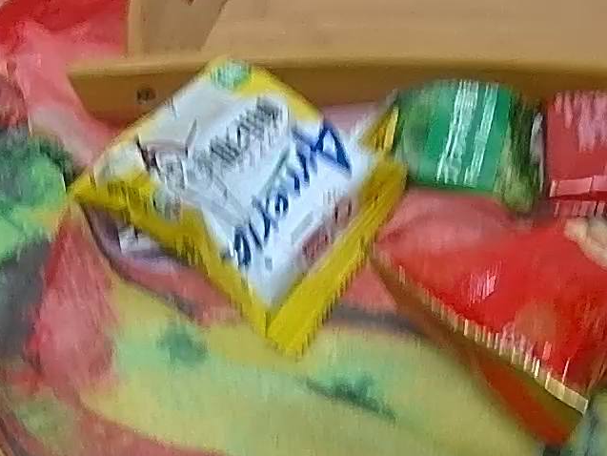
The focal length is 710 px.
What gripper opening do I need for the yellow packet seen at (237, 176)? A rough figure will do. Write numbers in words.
Eight centimetres
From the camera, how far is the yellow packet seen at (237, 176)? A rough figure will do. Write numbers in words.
Twenty centimetres
